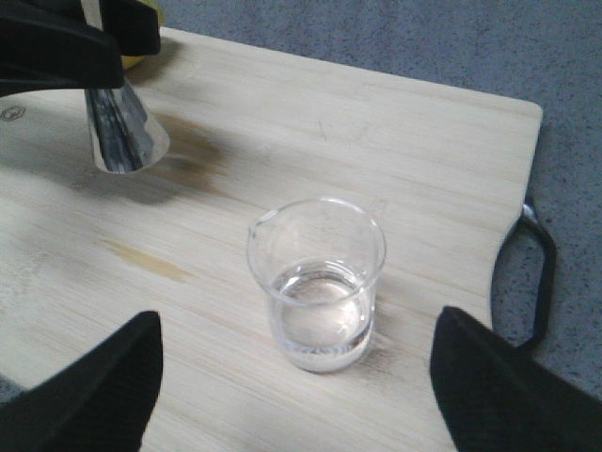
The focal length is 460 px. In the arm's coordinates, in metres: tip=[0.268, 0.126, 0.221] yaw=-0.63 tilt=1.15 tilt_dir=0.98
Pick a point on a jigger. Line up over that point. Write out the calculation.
Jigger: pixel (130, 140)
Going straight down, the gripper lands at: (328, 451)
Error right in the picture ≈ -0.091 m
Error up in the picture ≈ 0.137 m
Picture right, in the arm's axes = (cos(yaw), sin(yaw)) = (cos(-0.63), sin(-0.63)) = (0.808, -0.589)
Picture up, in the arm's axes = (-sin(yaw), cos(yaw)) = (0.589, 0.808)
Move = error right × picture right + error up × picture up = -0.091 × (0.808, -0.589) + 0.137 × (0.589, 0.808) = (0.007, 0.164) m
New position = tip + move = (0.268, 0.126) + (0.007, 0.164) = (0.275, 0.290) m
Length of the move = √(0.007² + 0.164²) = 0.164 m
Already lined up (within 0.02 m)? 0.164 ≥ 0.02, so no
